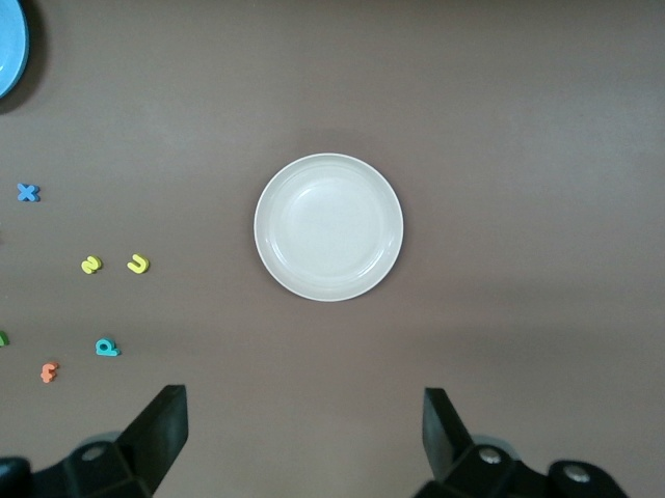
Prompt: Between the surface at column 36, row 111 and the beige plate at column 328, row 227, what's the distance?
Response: 435 millimeters.

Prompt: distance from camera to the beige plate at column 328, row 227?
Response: 553 millimeters.

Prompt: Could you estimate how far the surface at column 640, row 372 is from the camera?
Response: 571 millimeters.

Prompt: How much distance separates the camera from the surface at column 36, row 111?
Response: 551 millimeters.

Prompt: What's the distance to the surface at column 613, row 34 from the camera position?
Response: 511 millimeters.

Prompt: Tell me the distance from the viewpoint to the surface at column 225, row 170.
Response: 553 millimeters.

